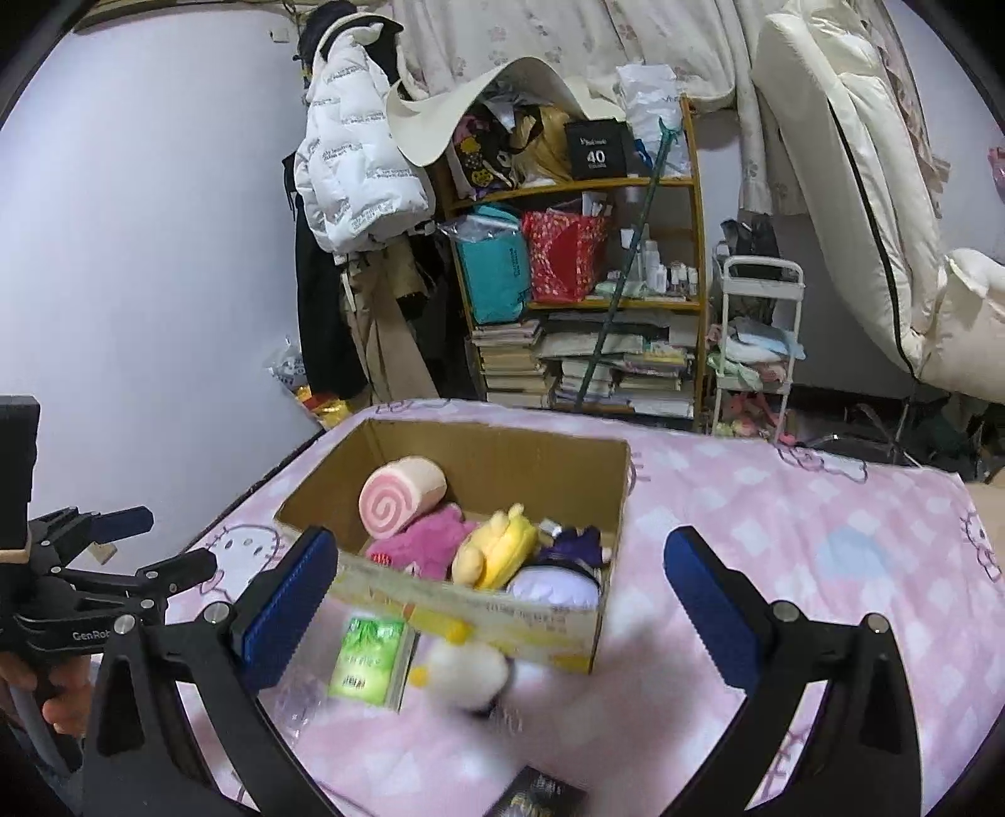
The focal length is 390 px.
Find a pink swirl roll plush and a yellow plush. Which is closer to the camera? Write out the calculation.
Pink swirl roll plush: at (402, 493), depth ≈ 31.5 cm
Yellow plush: at (497, 552), depth ≈ 24.9 cm
Compare the depths: 24.9 < 31.5
Closer to the camera: yellow plush
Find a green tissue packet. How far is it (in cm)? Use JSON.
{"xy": [369, 655], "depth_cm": 23.5}
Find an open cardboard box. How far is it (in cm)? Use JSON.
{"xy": [504, 613], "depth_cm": 19.5}
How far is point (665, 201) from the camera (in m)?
0.95
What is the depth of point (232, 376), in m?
1.02
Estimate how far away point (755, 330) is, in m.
0.81
